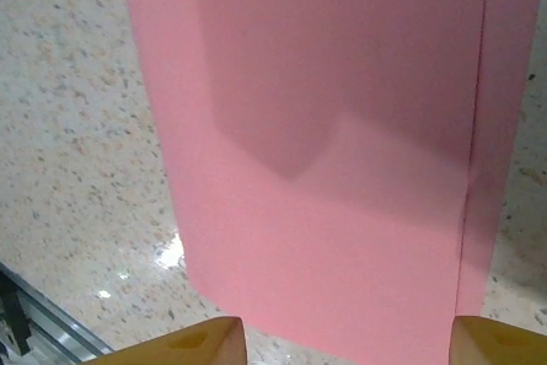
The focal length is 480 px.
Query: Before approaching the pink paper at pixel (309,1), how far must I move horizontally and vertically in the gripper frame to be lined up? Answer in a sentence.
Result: The sideways and vertical offset from the gripper's axis to the pink paper at pixel (309,1) is 0.8cm left and 5.8cm up.
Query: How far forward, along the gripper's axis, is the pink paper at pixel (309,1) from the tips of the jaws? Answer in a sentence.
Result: To be level with the pink paper at pixel (309,1), the gripper must still advance 3.8cm.
